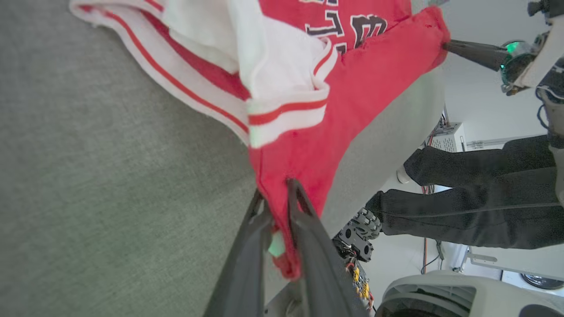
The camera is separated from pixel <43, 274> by 4.0in.
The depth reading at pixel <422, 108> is 16.0in.
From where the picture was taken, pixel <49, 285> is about 4.0in away.
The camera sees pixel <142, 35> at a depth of 4.9in.
